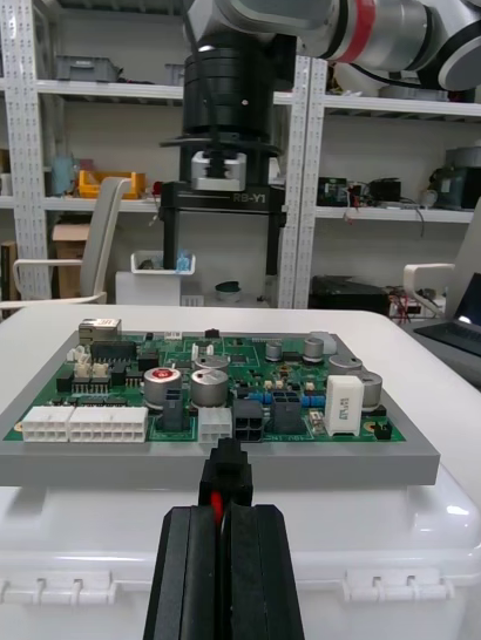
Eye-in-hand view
> Report the depth value at the surface at (95,100). (Unit: mm) Answer in a sentence.
Seen from the camera, the surface at (95,100) lies at a depth of 2605 mm.
> Report the depth value at the board @ (216,397). (Unit: mm) Answer in a sentence.
Seen from the camera, the board @ (216,397) lies at a depth of 218 mm.
> Report the depth value at the small black plug @ (228,476). (Unit: mm) Answer in a sentence.
Seen from the camera, the small black plug @ (228,476) lies at a depth of 123 mm.
> Report the depth value at the surface at (350,320). (Unit: mm) Answer in a sentence.
Seen from the camera, the surface at (350,320) lies at a depth of 908 mm.
> Report the depth value at the surface at (449,542). (Unit: mm) Answer in a sentence.
Seen from the camera, the surface at (449,542) lies at a depth of 206 mm.
> Report the depth value at the surface at (97,66). (Unit: mm) Answer in a sentence.
Seen from the camera, the surface at (97,66) lies at a depth of 2220 mm.
> What's the distance between the small black plug @ (228,476) and the board @ (216,397), in mm? Answer in a sentence.
The distance separating the small black plug @ (228,476) and the board @ (216,397) is roughly 96 mm.
